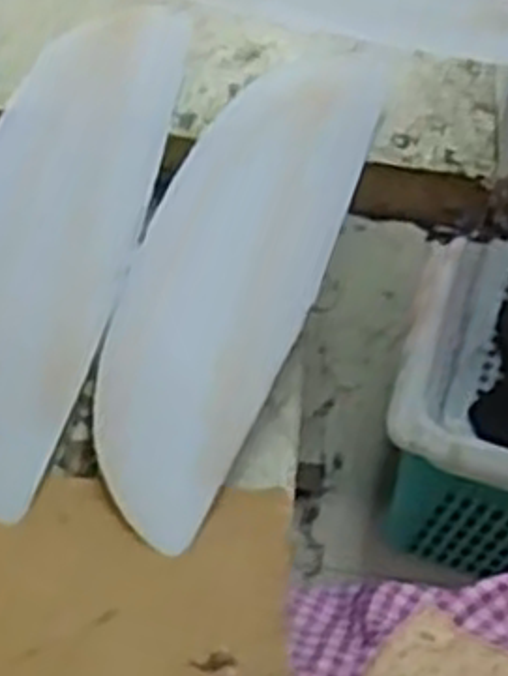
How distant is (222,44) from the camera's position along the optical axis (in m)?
0.554

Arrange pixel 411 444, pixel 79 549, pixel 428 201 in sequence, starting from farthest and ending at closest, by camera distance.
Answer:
pixel 411 444 → pixel 428 201 → pixel 79 549

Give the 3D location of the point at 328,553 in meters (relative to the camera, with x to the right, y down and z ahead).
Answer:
(0.071, 0.206, 1.233)

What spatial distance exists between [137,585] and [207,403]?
76 mm

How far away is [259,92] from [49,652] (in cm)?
24.0

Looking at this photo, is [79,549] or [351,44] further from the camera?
[351,44]

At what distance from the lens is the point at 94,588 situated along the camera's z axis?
0.481m

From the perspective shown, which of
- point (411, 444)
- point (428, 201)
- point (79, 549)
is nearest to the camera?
point (79, 549)

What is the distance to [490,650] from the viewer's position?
0.545 meters

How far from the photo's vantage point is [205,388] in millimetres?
504

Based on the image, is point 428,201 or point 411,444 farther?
point 411,444

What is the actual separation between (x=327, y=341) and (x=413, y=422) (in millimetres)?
493

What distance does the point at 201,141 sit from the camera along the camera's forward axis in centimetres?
52.1

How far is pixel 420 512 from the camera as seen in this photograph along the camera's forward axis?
49.60 inches

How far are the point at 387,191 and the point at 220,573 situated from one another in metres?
0.176

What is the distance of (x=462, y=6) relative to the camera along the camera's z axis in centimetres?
58.0

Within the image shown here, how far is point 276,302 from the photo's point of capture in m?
0.514

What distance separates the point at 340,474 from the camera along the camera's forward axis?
4.153ft

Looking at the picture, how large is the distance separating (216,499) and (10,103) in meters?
0.185

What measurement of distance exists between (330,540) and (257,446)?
0.724m

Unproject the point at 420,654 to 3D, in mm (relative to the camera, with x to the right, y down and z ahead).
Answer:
(68, 130, 532)

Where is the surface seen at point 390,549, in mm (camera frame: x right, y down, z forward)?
(131, 205, 1253)
